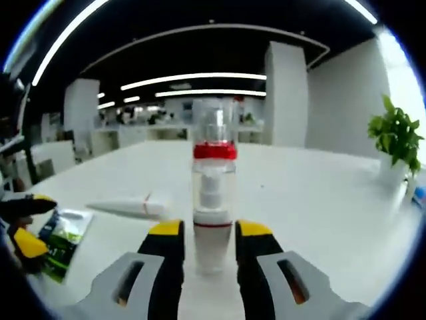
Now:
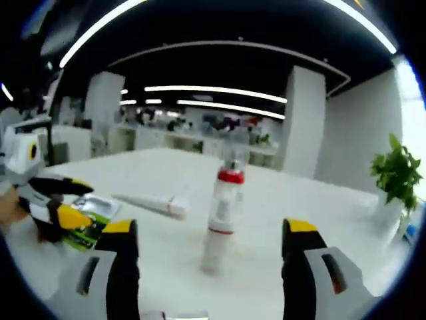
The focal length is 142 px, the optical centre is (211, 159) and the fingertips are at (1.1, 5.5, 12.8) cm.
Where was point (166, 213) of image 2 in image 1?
[142, 216]
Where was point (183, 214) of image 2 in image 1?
[162, 212]
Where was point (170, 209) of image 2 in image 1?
[146, 209]
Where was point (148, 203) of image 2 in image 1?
[122, 206]
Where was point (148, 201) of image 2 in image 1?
[121, 204]
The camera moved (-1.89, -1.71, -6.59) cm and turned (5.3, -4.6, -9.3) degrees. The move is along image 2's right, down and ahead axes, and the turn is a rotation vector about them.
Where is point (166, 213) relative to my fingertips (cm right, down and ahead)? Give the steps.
Same point in image 1: (142, 216)
Lens distortion: too large to triangulate
Depth: about 27.2 cm
Right of the camera: about -9.5 cm
Down from the camera: about 11.4 cm
From the fingertips = (right, down, depth) - fingertips = (-9.5, 11.4, 27.2) - (1.1, 5.5, 12.8) = (-10.6, 5.9, 14.4) cm
If I closed now, would that point be between the fingertips? no
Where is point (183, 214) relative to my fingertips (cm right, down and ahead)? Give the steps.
Same point in image 1: (162, 212)
Lens distortion: too large to triangulate
Depth: about 27.0 cm
Right of the camera: about -5.6 cm
Down from the camera: about 11.1 cm
From the fingertips = (right, down, depth) - fingertips = (-5.6, 11.1, 27.0) - (1.1, 5.5, 12.8) = (-6.7, 5.6, 14.2) cm
If I closed now, would that point be between the fingertips? no
